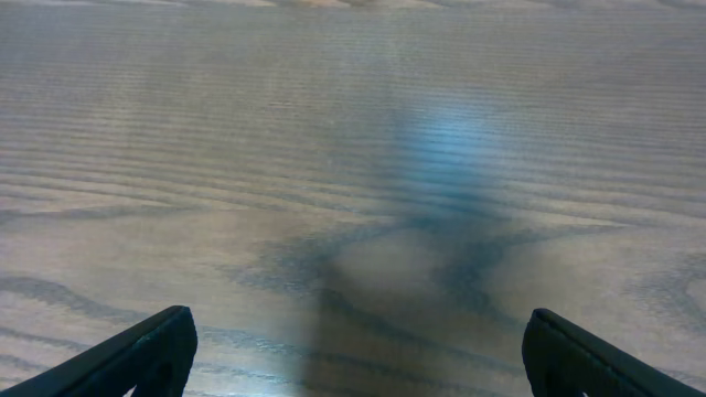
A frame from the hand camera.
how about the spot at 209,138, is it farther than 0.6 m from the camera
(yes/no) No.
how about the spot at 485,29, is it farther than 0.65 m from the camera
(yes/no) No.
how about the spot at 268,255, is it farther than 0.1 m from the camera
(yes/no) Yes.
